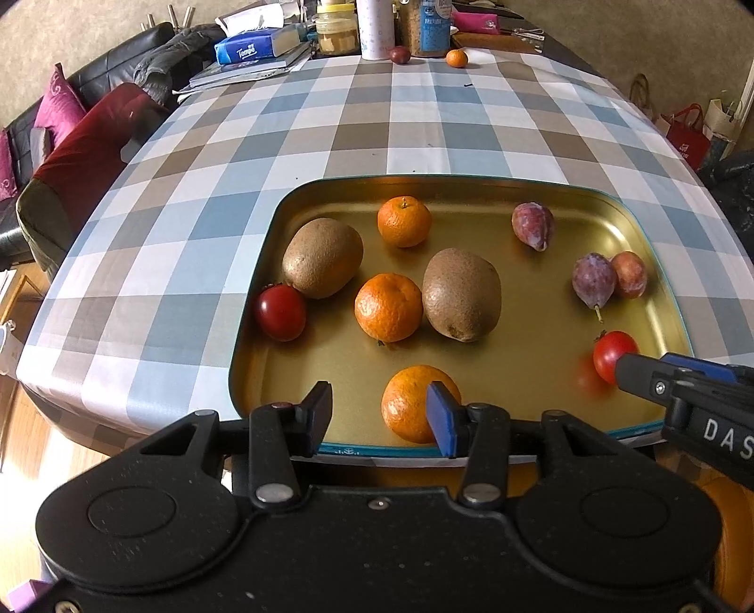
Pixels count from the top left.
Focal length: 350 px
Relative to the gold tray near <522, 369>, the mandarin near <389, 309> is on the left in the image.
Pushing the mandarin near <389, 309> to the yellow lid near <349, 5> moves it, in depth from the camera, farther
With the yellow lid near <349, 5> as reference, camera depth of the gold tray near <522, 369>: closer.
Left/right direction to push the yellow lid near <349, 5> to the dark fruit near <532, 220>: right.
Vertical direction in the photo, the gold tray near <522, 369> to the yellow lid near <349, 5>: up.
